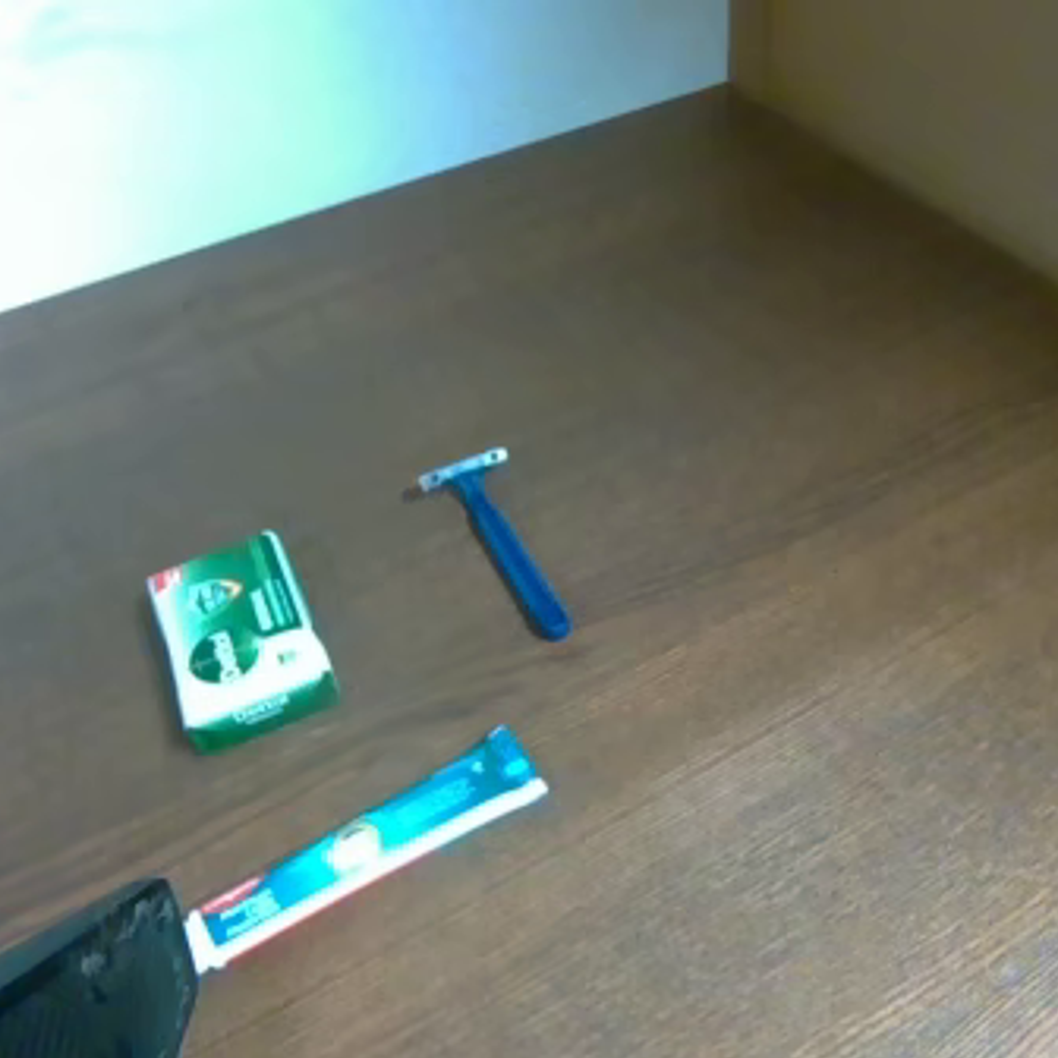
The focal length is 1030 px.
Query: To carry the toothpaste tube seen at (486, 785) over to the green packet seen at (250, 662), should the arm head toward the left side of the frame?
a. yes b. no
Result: a.
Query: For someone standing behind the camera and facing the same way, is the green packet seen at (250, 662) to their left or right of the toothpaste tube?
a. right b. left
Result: b.
